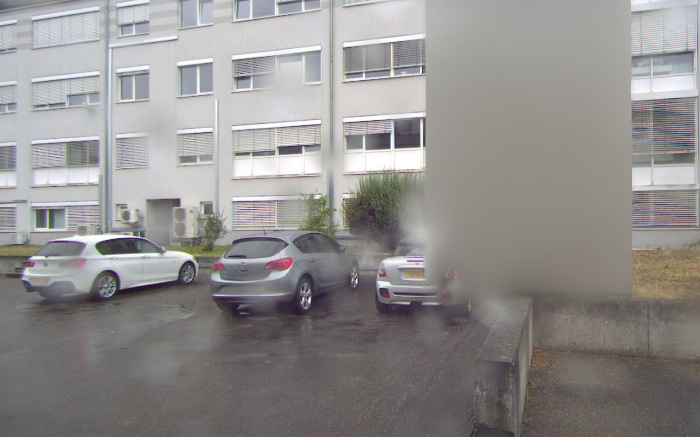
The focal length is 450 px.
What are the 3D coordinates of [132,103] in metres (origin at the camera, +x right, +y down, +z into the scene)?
(-10.28, -5.28, 22.30)

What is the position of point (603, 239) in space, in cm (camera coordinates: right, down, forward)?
(921, 72, 1593)

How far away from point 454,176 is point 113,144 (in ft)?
53.8

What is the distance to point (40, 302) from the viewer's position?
1002cm

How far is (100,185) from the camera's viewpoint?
2283 centimetres

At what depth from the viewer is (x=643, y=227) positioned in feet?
51.0

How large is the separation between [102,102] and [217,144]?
261 inches

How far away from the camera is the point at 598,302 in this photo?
17.1 ft

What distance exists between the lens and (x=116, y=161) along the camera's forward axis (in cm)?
2272

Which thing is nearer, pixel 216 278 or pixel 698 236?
pixel 216 278

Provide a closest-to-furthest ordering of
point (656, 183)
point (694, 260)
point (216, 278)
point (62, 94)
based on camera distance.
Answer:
point (216, 278)
point (694, 260)
point (656, 183)
point (62, 94)

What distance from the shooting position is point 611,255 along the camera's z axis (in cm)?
1097

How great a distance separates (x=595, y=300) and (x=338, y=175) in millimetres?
14515

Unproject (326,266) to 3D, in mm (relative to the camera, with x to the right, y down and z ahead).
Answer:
(-470, 967, 9634)

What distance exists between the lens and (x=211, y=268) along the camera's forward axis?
8.11 meters

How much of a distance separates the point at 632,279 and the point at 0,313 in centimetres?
1114

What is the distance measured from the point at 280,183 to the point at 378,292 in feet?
41.8

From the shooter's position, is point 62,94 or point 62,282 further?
point 62,94

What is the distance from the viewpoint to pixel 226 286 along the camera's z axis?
8.13 m

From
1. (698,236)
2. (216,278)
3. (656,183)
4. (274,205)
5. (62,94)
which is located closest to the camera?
(216,278)

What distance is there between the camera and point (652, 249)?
12427 mm

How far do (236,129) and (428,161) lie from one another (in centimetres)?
872

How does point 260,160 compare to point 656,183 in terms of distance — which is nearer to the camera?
point 656,183
